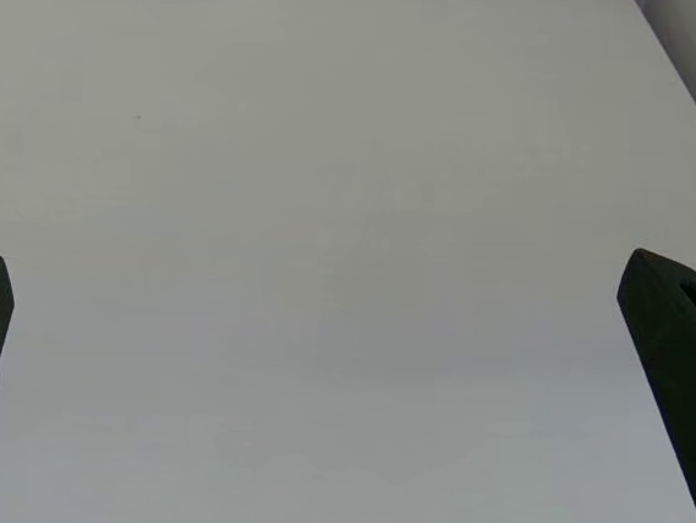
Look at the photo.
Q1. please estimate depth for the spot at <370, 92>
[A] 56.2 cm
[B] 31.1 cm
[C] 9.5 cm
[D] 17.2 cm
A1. A

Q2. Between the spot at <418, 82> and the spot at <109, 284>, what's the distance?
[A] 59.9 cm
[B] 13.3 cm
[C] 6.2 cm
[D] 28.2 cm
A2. D

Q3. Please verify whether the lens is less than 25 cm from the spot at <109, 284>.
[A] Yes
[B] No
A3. B

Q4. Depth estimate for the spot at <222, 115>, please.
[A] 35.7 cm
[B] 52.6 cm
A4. B

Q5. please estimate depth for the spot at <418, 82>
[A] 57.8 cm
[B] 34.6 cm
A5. A

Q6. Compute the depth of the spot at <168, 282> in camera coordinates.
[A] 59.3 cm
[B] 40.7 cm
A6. B

